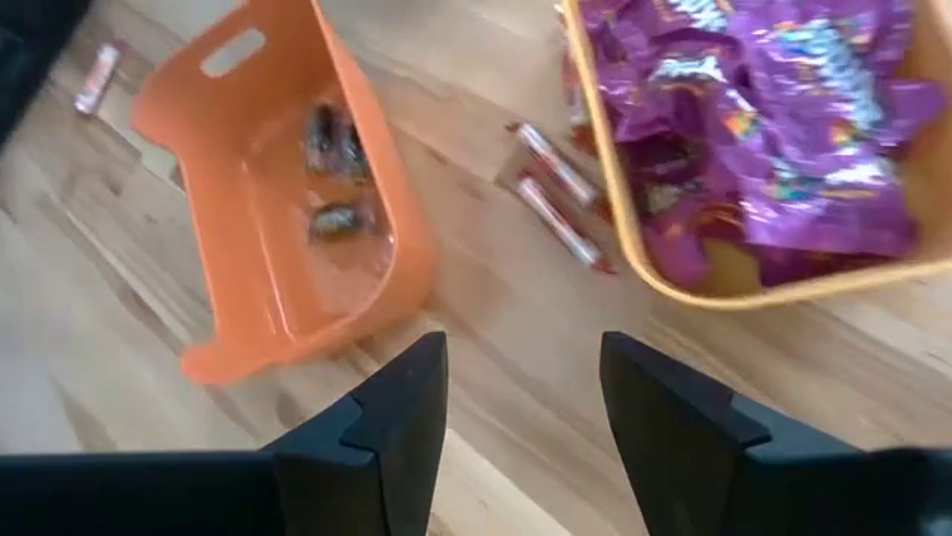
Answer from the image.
**Question:** If the yellow bin at pixel (699, 276) swapped spots with whatever lies at the centre of the frame, would the yellow bin at pixel (699, 276) head left or right?
**Answer:** Left.

**Question:** In a 1x2 grid whose cells are indexed by decreasing x, which cell contains the yellow bin at pixel (699, 276), column 0 or column 1?
**Answer:** Column 0.

